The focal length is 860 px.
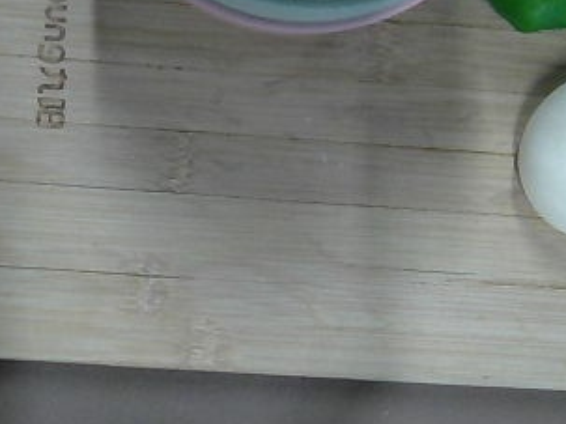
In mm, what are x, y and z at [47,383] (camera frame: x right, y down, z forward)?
(-90, 66, 320)

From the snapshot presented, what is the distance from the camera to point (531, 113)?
0.33m

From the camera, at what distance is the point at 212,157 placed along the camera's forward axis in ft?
1.03

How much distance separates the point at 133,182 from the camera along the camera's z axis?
12.21 inches

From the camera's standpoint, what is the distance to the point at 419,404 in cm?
33.9

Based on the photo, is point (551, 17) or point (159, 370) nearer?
point (551, 17)

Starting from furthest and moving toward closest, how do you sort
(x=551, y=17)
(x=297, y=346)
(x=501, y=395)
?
(x=501, y=395) → (x=297, y=346) → (x=551, y=17)

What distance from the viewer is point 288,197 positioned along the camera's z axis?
31.8cm

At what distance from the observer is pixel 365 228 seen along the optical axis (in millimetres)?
321

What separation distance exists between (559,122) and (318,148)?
0.08m

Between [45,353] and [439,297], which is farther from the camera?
[439,297]

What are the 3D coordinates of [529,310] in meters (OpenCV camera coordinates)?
(0.091, 0.037, 0.329)

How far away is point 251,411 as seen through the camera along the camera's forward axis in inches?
13.01

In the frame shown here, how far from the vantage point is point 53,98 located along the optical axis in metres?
0.31

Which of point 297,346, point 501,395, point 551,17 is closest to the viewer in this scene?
point 551,17

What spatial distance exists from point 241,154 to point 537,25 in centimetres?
10.7

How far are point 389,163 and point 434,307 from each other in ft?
0.18

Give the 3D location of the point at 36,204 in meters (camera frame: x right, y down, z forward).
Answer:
(-0.089, -0.003, 0.305)

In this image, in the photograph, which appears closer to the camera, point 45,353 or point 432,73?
point 45,353

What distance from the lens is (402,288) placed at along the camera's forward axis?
32.3cm

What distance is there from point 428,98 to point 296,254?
7.5 cm

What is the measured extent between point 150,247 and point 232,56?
0.245 ft

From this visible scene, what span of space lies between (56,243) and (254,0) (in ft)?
0.40
